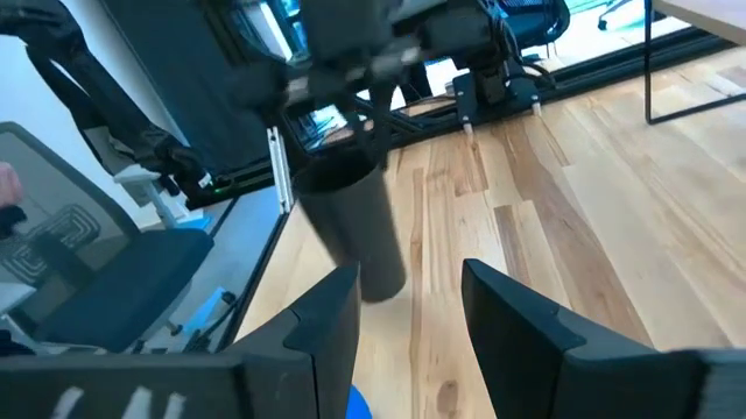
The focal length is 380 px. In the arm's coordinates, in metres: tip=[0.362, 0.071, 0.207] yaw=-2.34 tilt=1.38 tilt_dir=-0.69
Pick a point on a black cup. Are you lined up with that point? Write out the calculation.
Black cup: at (345, 221)
Where the gripper would land if lowered straight down: below the picture
Error right in the picture ≈ -0.065 m
Error up in the picture ≈ 0.155 m
Picture right, in the arm's axes = (cos(yaw), sin(yaw)) = (cos(-2.34), sin(-2.34)) = (-0.696, -0.718)
Picture up, in the arm's axes = (-sin(yaw), cos(yaw)) = (0.718, -0.696)
Move = error right * picture right + error up * picture up = -0.065 * (-0.696, -0.718) + 0.155 * (0.718, -0.696) = (0.157, -0.061) m
New position = tip + move = (0.362, 0.071) + (0.157, -0.061) = (0.519, 0.010) m
Length of the move = sqrt(0.157^2 + (-0.061)^2) = 0.168 m
Lined up (within 0.02 m)? 0.168 >= 0.02, so no
